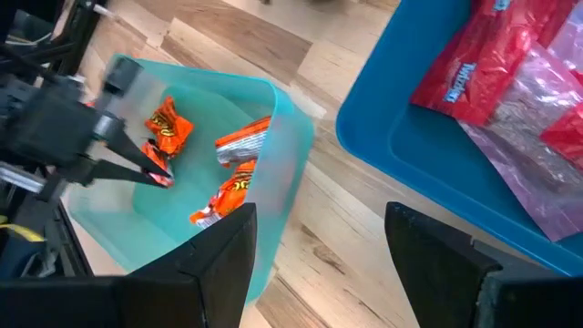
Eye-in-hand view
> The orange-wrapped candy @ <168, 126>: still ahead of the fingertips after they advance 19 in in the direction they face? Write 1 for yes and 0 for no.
0
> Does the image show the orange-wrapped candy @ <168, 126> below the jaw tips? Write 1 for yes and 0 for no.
0
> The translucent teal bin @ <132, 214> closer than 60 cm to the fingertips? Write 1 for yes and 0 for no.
1
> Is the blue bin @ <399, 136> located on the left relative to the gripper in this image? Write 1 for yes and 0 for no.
0
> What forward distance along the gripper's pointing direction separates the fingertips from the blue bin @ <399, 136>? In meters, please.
0.107 m
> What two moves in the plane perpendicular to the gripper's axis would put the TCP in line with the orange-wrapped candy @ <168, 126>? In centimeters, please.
left 15.6 cm and down 2.1 cm
